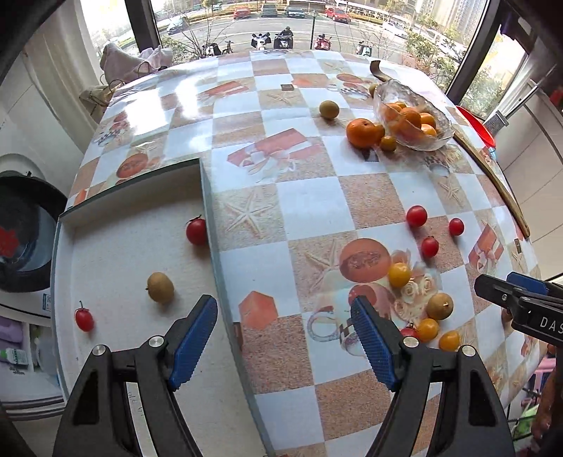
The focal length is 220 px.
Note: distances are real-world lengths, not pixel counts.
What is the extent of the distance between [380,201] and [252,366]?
0.201 metres

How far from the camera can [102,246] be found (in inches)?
7.08

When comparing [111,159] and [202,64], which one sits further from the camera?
[202,64]

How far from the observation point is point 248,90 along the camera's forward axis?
28.0 cm

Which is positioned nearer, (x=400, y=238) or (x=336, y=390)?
(x=336, y=390)

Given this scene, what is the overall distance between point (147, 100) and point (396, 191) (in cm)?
44.0

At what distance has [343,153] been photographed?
233mm

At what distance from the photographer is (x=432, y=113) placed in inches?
9.41

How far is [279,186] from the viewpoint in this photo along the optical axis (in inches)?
8.40

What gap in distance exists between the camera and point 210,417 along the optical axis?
12.9cm

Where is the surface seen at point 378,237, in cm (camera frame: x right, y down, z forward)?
(9.1, -0.3, 19.6)

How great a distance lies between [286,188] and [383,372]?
183 millimetres

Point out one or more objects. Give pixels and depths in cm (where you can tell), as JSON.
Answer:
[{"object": "brown longan", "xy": [439, 306], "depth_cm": 15.1}, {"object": "glass bowl", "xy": [415, 139]}, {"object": "tabletop", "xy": [309, 207], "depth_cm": 20.5}, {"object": "tray", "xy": [211, 225], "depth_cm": 17.1}]

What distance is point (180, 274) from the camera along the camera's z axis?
0.175 meters

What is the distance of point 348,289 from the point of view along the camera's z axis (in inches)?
7.01

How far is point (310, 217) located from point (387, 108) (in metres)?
0.172

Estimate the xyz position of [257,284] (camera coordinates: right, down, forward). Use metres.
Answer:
(-0.022, 0.037, 0.178)
